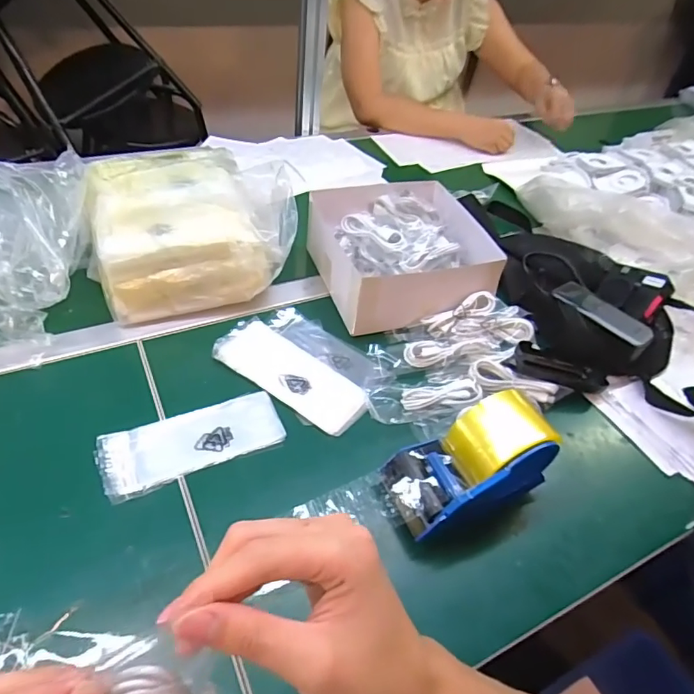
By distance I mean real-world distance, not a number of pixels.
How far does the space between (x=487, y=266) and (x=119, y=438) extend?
1.541 feet

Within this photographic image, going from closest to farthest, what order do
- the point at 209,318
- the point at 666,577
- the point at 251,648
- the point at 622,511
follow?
the point at 251,648 < the point at 622,511 < the point at 209,318 < the point at 666,577

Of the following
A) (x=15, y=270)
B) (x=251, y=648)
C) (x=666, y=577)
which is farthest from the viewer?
(x=666, y=577)

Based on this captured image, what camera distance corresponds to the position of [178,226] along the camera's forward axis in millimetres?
578

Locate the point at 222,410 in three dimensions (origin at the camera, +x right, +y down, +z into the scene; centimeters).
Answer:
(-13.2, 6.7, 53.5)

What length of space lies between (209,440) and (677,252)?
2.307 feet

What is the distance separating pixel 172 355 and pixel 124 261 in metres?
0.12

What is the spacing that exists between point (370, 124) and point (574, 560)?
3.196 feet

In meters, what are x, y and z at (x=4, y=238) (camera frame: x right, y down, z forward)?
(-0.374, -0.118, 0.551)

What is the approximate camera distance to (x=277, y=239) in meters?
0.62

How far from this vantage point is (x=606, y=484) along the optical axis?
1.710 ft

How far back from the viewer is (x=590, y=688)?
3.759ft

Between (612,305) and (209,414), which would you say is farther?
(612,305)

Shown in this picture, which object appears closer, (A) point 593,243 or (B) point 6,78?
(A) point 593,243

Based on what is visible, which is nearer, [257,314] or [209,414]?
[209,414]

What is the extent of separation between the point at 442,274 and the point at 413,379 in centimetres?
14.1

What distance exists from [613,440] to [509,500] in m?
0.16

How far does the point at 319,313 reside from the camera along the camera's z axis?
2.169 ft

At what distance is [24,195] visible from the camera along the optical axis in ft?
1.74

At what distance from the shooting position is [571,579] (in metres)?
0.44

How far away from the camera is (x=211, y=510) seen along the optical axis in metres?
0.46

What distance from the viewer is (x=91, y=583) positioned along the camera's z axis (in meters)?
0.41

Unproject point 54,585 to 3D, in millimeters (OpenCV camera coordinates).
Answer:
(-233, 190, 402)
